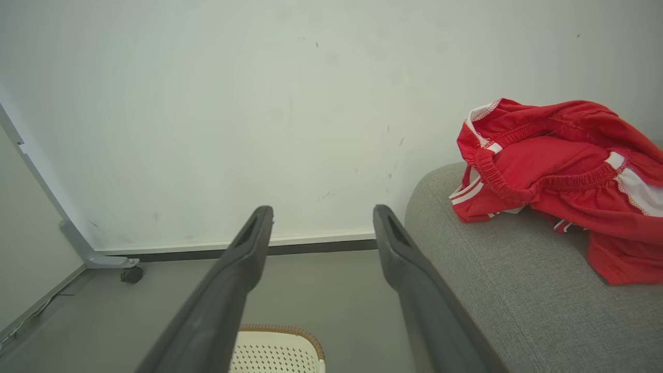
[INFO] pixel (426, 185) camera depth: 51.9 cm.
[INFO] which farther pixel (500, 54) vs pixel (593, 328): Pixel (500, 54).
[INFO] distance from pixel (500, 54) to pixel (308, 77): 43.1 cm.
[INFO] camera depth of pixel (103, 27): 56.8 cm.
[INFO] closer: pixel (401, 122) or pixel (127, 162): Pixel (401, 122).
